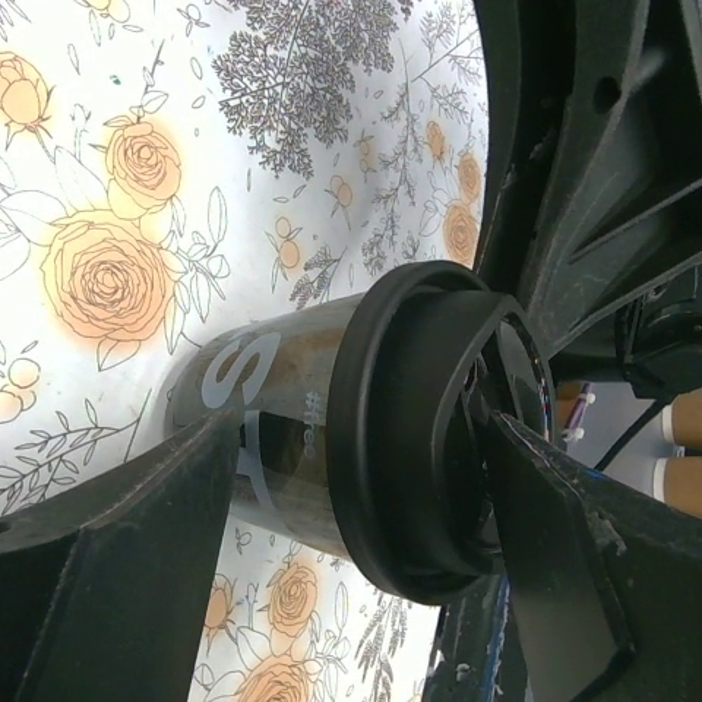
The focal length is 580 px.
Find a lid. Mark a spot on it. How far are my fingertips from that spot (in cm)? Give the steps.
Where the fingertips would meet: pixel (359, 425), depth ≈ 14.9 cm
Lid: pixel (419, 423), depth ≈ 11.8 cm
Forward = object depth - fingertip depth = 11.8 - 14.9 = -3.1 cm
Right of the fingertips ≈ 1.3 cm
Down from the fingertips ≈ -0.4 cm
Total distance = √(forward² + right² + down²) = √((-3.1)² + 1.3² + (-0.4)²) = 3.4 cm
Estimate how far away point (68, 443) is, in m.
0.166
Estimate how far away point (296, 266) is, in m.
0.239
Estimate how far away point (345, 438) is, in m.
0.119
